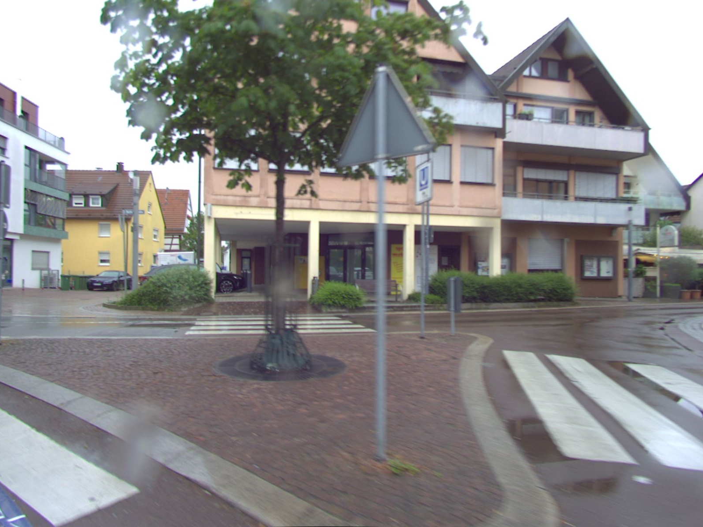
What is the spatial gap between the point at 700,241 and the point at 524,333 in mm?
27905

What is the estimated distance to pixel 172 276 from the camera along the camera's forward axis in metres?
14.3

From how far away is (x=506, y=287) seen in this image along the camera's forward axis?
1779 cm

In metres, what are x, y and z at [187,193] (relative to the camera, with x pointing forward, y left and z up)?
(60.80, 23.26, 9.61)

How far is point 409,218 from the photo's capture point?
59.0 feet

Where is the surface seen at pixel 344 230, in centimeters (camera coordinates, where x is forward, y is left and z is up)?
(2136, 38, 155)

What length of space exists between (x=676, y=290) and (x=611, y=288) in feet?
14.1

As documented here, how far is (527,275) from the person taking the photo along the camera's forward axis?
18.4 meters

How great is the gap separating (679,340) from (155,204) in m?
48.3

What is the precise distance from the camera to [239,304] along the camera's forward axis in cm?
1558

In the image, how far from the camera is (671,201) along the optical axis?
36.3 m

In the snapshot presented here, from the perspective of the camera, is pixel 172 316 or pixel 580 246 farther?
pixel 580 246

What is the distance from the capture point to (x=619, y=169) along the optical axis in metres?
24.2

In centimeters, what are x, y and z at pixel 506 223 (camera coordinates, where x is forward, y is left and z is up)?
(2234, -771, 195)

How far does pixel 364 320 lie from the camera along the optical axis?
12.6 m

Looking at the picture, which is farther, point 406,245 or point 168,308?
point 406,245

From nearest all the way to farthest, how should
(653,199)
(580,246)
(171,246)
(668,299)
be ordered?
1. (580,246)
2. (668,299)
3. (653,199)
4. (171,246)

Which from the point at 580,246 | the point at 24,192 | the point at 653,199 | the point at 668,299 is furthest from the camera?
the point at 653,199

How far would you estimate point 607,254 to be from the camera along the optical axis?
2380cm

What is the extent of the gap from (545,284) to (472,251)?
4081mm

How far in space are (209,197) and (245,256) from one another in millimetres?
26142

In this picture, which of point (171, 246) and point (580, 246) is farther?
point (171, 246)

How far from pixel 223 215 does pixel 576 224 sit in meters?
18.1
